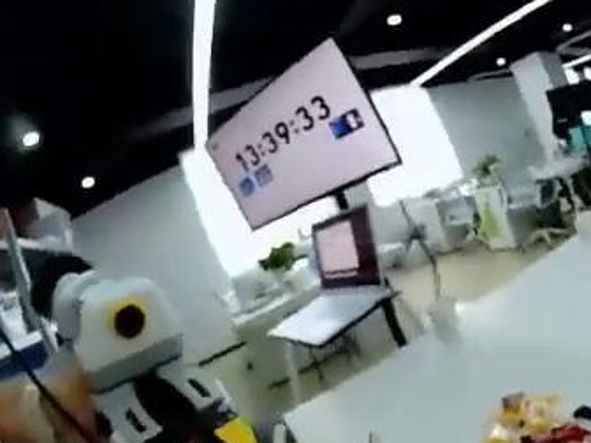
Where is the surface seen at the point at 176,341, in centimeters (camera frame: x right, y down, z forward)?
(-8.7, 8.3, 24.9)

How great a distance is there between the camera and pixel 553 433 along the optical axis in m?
0.324

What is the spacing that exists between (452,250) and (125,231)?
168.51 inches

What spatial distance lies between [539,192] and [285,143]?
3294mm

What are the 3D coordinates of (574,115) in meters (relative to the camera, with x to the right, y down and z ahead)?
(2.818, -1.301, 3.012)

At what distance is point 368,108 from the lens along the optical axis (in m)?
0.827

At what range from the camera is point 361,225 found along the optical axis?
101.2cm

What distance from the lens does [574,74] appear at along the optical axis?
4.743 m

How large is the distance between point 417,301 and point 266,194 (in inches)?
109.61

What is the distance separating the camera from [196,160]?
4.654 meters

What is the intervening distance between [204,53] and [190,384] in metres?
2.670

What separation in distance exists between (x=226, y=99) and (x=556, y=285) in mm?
3847

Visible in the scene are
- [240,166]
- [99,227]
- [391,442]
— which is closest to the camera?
[391,442]

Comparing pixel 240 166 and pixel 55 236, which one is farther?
pixel 55 236

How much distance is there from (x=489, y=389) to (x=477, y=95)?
6.143m

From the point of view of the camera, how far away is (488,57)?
4.952m

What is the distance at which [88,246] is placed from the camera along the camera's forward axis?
4339 mm

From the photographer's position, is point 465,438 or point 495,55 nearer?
point 465,438

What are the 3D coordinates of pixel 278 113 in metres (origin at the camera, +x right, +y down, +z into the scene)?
(-0.049, -0.296, 0.986)

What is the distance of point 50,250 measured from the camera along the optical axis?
2291 millimetres

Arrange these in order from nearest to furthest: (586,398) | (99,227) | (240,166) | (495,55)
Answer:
(586,398), (240,166), (99,227), (495,55)

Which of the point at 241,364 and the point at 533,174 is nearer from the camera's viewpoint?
the point at 533,174

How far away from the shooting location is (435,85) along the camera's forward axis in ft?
17.890
